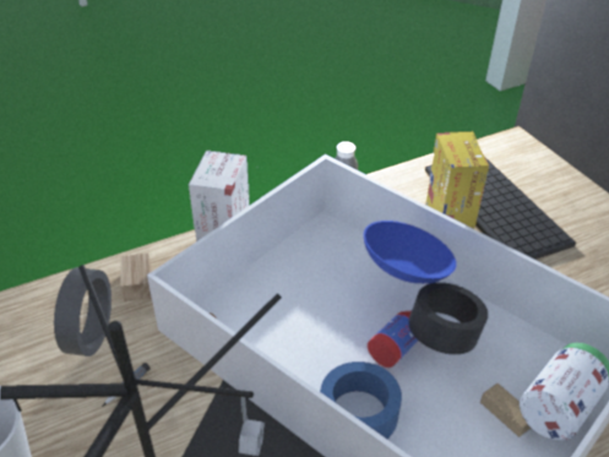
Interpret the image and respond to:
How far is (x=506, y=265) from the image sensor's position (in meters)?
1.077

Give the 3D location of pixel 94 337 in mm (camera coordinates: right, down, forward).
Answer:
(-231, 120, 774)

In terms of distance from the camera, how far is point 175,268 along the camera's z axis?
1.046 metres

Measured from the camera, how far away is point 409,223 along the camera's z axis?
1.175 metres

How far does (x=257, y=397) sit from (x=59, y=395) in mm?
421

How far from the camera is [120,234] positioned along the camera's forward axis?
7.554ft

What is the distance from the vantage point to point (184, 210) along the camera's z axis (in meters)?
2.401

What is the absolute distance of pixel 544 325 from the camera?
108.4cm

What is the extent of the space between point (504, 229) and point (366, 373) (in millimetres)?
438

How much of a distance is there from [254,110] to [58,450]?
2104 millimetres

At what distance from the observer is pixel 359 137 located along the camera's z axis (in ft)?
9.002

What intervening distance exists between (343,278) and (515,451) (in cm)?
39.3

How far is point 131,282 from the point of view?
111.8 cm

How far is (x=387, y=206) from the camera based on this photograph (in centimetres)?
119.1

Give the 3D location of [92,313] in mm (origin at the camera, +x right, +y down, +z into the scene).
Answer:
(-239, 95, 790)

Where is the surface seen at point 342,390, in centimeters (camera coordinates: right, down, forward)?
(5.4, 22.9, 98.7)
